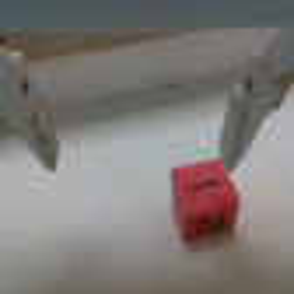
**Question:** The pink block at (201, 197): how wide in inches?
**Answer:** 1.5 in

**Question:** Quick one: depth of the pink block at (201, 197) in inches?
**Answer:** 8.5 in

